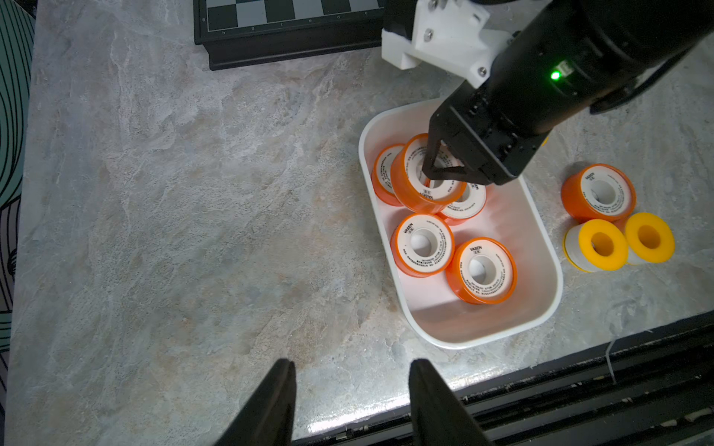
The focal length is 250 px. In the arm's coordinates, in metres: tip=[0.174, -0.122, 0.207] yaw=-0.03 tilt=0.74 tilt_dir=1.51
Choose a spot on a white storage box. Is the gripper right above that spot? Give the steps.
White storage box: pixel (541, 309)
Going straight down, the gripper lands at: (349, 323)
Offset right in the picture ~ 0.187 m
Offset up in the picture ~ 0.015 m
Picture right, in the arm's axes = (cos(yaw), sin(yaw)) = (cos(-0.03), sin(-0.03)) = (1.000, -0.030)
Picture up, in the arm's axes = (-sin(yaw), cos(yaw)) = (0.030, 1.000)
Move = offset right * picture right + offset up * picture up = 0.187 * (1.000, -0.030) + 0.015 * (0.030, 1.000) = (0.187, 0.009) m
New position = tip + move = (0.174, -0.122) + (0.187, 0.009) = (0.361, -0.113) m
Distance to move = sqrt(0.187**2 + 0.009**2) = 0.187 m
Lined up (within 0.02 m)? 0.187 >= 0.02, so no
